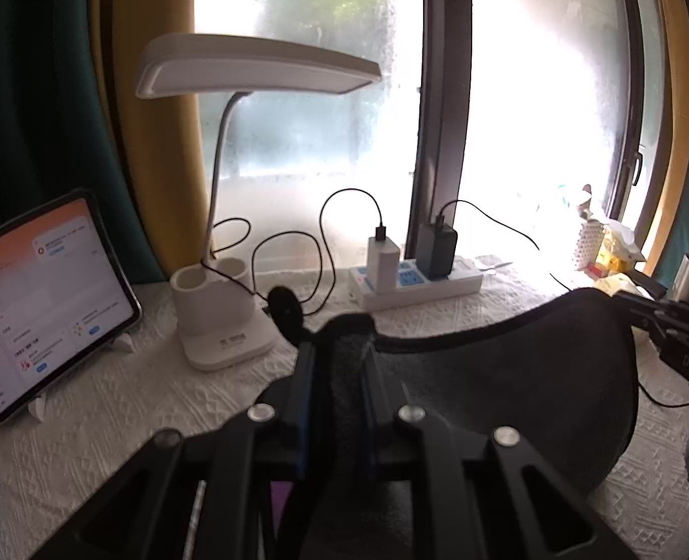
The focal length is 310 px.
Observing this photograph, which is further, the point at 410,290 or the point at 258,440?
the point at 410,290

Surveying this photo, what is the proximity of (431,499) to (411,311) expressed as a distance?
0.347 metres

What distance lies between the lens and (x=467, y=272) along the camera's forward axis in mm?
427

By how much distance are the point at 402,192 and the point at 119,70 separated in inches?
20.28

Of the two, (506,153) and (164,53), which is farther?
(506,153)

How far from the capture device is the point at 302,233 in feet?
1.781

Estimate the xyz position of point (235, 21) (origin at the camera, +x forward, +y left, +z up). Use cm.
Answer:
(33.1, 16.2, 39.7)

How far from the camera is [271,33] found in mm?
361

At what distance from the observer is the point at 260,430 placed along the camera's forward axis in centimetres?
6.9

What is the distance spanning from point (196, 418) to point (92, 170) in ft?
0.974

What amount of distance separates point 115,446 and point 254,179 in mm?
434

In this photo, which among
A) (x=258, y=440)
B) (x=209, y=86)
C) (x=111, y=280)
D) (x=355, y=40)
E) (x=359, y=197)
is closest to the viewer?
(x=258, y=440)

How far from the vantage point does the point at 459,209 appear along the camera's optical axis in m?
0.596

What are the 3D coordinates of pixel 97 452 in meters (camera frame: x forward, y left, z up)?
(0.176, 0.215, -0.153)

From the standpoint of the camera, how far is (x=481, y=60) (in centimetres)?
43.7

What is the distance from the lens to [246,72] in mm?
127

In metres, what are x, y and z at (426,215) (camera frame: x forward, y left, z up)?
(0.567, -0.156, 0.122)

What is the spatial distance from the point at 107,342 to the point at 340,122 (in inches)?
18.64

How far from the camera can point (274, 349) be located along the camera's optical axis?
1.055 feet

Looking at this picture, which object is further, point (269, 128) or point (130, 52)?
point (269, 128)

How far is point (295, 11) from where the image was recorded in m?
0.350

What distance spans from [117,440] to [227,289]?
193 mm

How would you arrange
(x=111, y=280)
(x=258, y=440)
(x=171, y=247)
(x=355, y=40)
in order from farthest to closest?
(x=355, y=40) → (x=171, y=247) → (x=111, y=280) → (x=258, y=440)
